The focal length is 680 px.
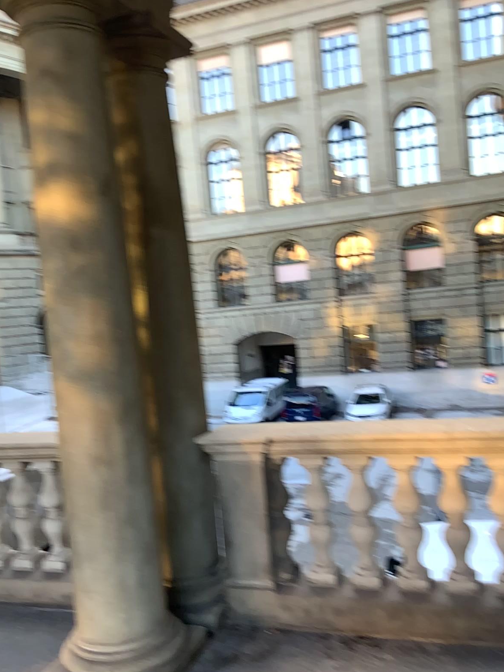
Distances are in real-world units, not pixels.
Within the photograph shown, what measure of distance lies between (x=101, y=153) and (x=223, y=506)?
73.3 inches

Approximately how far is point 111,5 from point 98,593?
262cm

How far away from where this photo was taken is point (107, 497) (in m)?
2.96

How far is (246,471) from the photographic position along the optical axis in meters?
3.44

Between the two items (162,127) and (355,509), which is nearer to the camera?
(355,509)

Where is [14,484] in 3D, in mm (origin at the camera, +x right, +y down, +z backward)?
(-1424, 889, -4070)

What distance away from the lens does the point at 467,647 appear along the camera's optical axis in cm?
309

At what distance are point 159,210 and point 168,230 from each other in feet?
0.36

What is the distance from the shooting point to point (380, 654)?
3.10m

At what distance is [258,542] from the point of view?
3.50 m

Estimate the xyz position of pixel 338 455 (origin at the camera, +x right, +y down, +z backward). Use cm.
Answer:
(43, 59, -336)

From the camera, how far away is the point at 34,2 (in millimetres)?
2878

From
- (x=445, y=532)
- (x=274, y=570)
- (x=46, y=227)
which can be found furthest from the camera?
(x=274, y=570)

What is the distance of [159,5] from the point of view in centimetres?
345

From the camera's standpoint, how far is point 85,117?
2.95 m

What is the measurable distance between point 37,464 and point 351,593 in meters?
1.96

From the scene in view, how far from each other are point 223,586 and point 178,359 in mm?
1231

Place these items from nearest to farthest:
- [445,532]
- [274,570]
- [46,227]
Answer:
[46,227] < [445,532] < [274,570]

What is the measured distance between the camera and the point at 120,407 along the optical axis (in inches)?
118

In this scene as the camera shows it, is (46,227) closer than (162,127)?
Yes

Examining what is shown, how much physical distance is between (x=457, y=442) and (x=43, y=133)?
7.51 ft

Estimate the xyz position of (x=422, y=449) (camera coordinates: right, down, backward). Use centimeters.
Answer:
(80, 53, -319)
